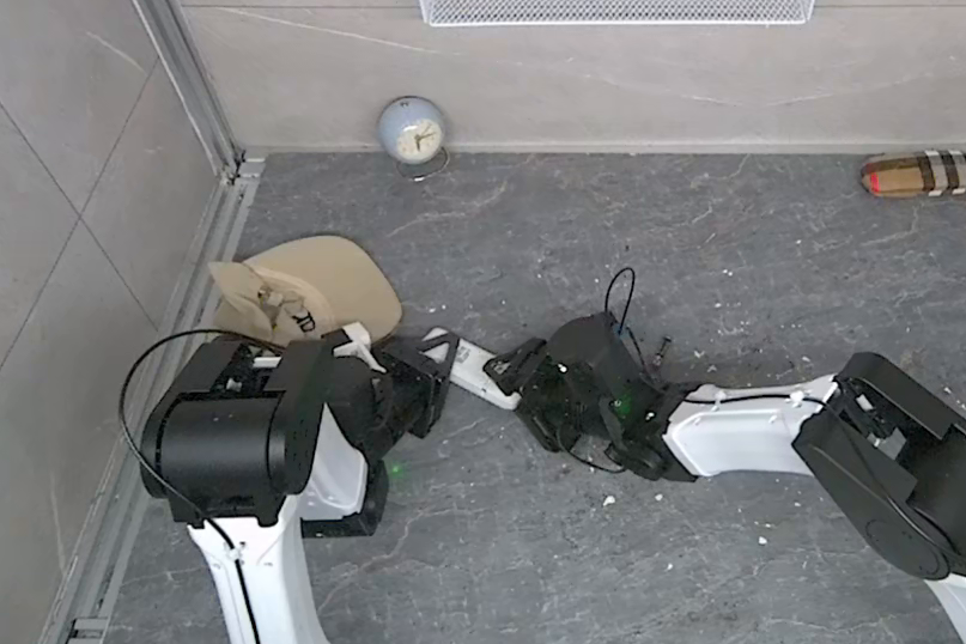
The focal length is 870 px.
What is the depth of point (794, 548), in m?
0.880
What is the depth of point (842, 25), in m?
1.108
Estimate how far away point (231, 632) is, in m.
0.604
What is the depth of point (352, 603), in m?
0.846
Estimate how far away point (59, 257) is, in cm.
89.9
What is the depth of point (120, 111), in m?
1.024
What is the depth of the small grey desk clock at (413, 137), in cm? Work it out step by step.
Actual size ≈ 12.5 cm
Opposite edges: (399, 94), (427, 180)
Apparent size = √((427 − 399)² + (180 − 94)²) = 90 px
Distance = focal length × actual size / apparent size = 870 × 12.5 / 90 = 120.8 cm
